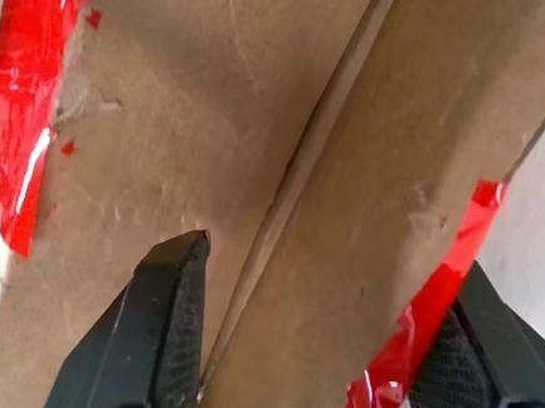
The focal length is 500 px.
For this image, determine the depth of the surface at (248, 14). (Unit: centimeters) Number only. 8.1
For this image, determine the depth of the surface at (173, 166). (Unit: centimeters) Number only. 9.2
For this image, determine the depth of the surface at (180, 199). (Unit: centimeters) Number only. 9.7
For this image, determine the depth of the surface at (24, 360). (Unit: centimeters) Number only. 9.4
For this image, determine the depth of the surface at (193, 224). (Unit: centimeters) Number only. 10.3
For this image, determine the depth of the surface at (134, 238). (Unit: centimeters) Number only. 9.1
